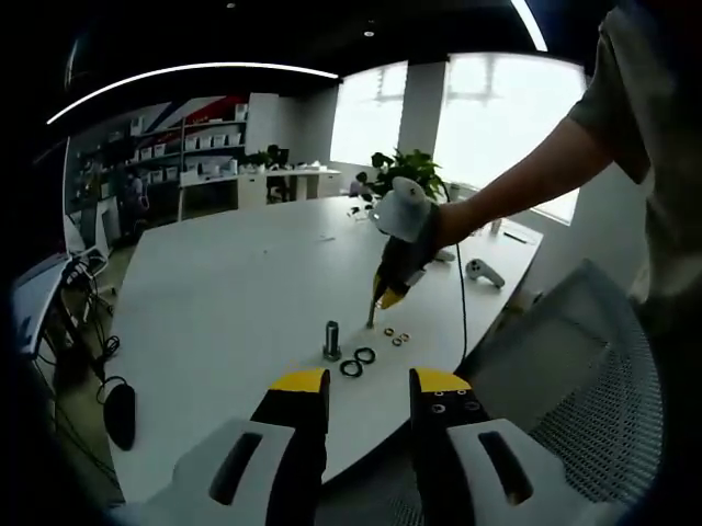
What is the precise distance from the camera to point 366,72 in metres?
3.131

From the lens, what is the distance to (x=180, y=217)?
7.989ft

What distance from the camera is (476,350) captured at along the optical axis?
0.402 m

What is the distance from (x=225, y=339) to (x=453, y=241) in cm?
41.0

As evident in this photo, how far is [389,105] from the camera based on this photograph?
3.037 meters

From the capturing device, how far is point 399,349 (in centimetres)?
38.6

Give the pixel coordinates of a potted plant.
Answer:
[409,173]

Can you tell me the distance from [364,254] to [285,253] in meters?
0.243

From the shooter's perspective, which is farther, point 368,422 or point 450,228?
point 450,228

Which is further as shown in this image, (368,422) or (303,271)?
(303,271)

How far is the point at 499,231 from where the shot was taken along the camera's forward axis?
4.161ft

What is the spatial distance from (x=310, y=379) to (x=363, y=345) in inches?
12.02

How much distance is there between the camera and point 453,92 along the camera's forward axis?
216.0cm

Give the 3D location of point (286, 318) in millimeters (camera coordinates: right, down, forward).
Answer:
(-152, 99, 424)

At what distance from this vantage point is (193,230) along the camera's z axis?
77.3cm

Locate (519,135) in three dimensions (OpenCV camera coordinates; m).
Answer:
(1.677, -1.438, 1.817)

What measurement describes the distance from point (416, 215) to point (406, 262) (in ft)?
0.248

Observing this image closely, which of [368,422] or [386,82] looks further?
[386,82]
